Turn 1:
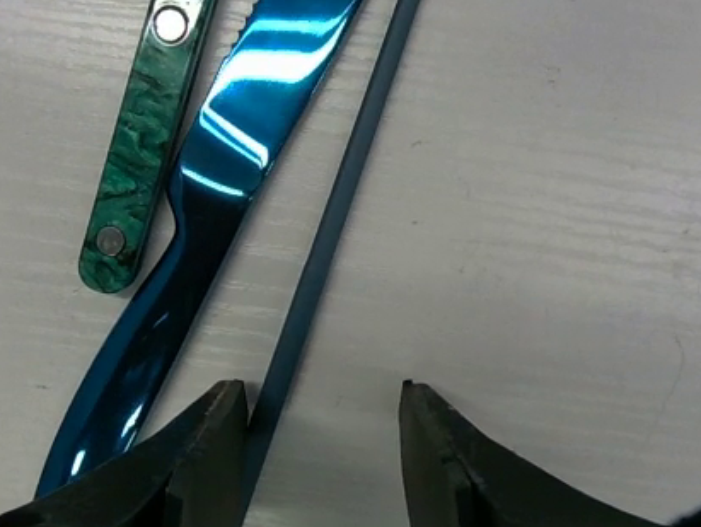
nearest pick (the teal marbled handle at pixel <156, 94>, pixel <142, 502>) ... pixel <142, 502>
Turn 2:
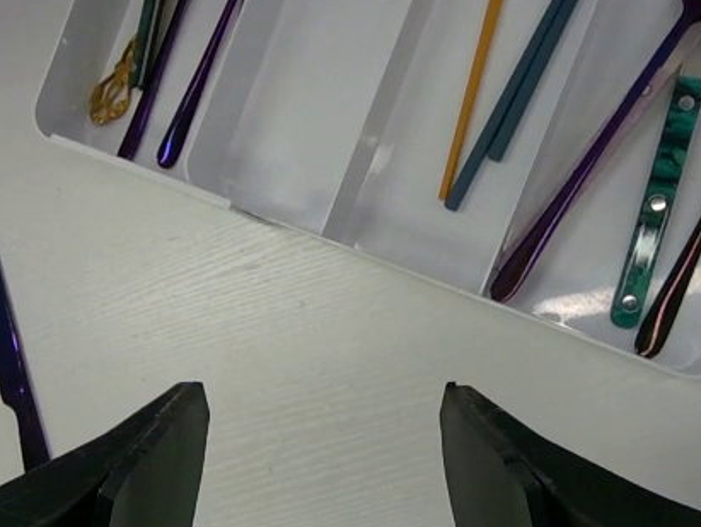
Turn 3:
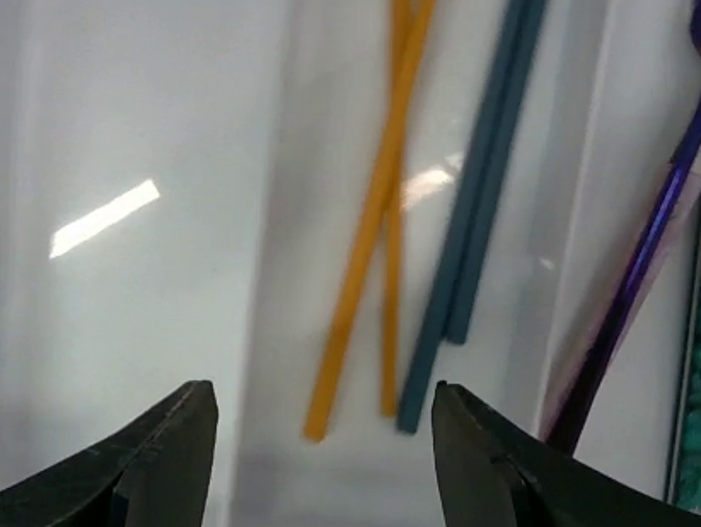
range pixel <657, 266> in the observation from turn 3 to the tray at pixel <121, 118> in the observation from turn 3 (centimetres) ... 16.3
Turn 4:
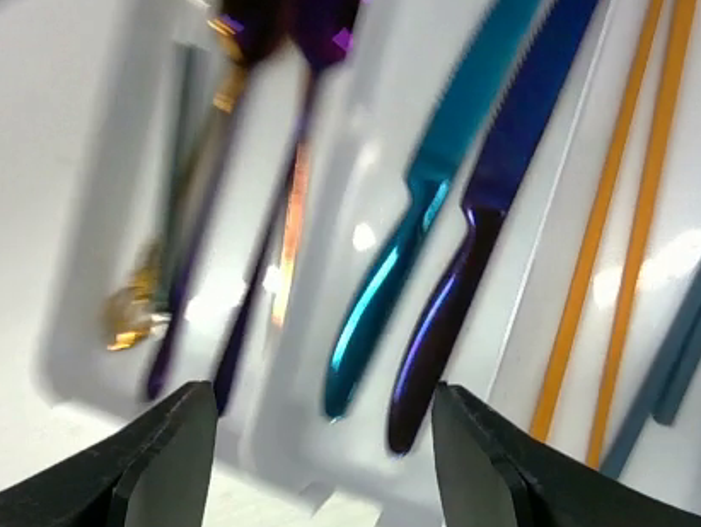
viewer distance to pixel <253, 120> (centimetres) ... 29.0
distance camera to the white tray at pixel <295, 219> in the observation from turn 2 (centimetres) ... 35.9
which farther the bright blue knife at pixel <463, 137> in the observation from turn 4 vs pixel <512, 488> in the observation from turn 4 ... bright blue knife at pixel <463, 137> in the observation from turn 4
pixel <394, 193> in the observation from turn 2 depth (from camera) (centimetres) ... 34.6
